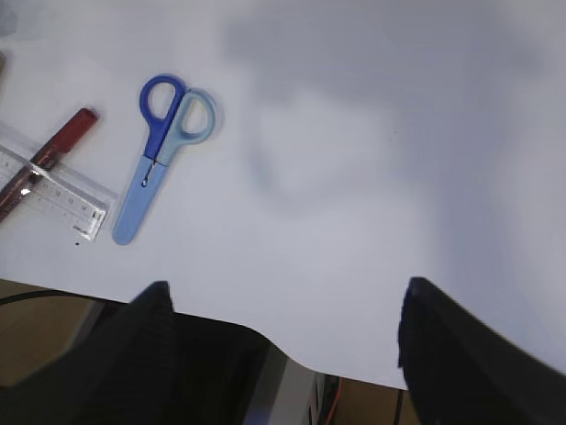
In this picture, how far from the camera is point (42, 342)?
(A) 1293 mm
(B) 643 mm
A
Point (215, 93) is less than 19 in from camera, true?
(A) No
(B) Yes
B
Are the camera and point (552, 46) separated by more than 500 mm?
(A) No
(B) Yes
A
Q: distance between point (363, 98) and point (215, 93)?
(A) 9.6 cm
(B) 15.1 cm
A
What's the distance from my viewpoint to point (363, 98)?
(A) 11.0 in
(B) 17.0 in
A
